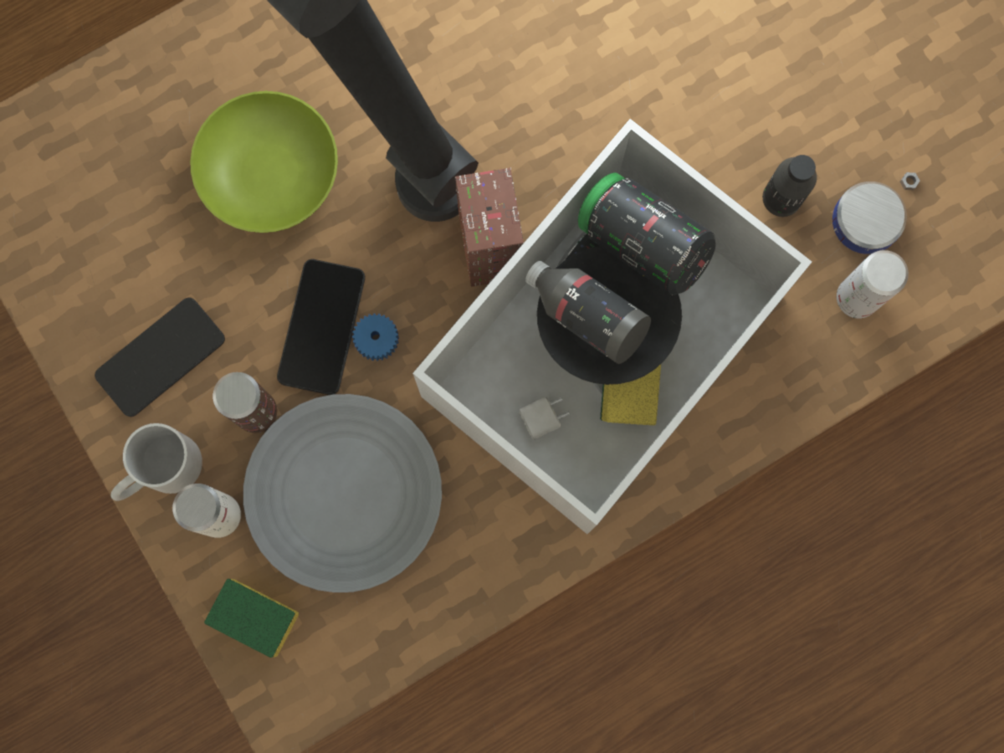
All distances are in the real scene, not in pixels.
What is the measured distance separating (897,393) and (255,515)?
1.297 m

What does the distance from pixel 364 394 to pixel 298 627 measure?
0.289 metres

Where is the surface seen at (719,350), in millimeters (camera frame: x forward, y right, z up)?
(1745, 265, 31)

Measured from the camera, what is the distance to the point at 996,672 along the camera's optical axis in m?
2.443

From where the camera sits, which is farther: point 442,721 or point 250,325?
point 442,721

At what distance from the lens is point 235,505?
1.685 m

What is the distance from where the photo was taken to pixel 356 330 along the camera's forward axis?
1729mm

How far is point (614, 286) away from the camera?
5.506 ft

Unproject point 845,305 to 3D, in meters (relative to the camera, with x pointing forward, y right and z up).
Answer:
(1.731, 0.416, 0.086)

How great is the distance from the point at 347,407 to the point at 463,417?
19.0cm

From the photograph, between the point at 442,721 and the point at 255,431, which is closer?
the point at 255,431

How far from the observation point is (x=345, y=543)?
1705 mm

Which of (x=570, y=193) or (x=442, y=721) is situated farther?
(x=442, y=721)

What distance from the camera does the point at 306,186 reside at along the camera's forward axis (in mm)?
1777

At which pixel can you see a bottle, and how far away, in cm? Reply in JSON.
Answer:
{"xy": [790, 186], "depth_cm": 168.1}

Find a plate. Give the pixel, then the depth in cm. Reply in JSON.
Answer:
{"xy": [342, 493], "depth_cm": 171.5}

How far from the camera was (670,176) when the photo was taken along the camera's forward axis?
1659 mm

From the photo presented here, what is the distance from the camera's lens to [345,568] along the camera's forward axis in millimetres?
1692

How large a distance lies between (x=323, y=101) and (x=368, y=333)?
0.309 metres
